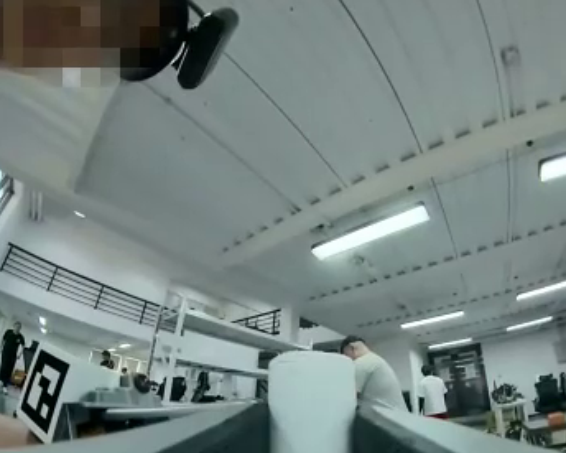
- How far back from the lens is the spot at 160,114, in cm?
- It's roughly 190.0 cm from the lens.
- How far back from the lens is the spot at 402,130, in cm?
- It's roughly 185.5 cm from the lens.
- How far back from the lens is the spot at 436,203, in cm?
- It's roughly 238.9 cm from the lens.
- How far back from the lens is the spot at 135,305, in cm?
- It's roughly 761.0 cm from the lens.
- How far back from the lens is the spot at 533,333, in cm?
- It's roughly 408.7 cm from the lens.
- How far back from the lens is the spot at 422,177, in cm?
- It's roughly 194.4 cm from the lens.
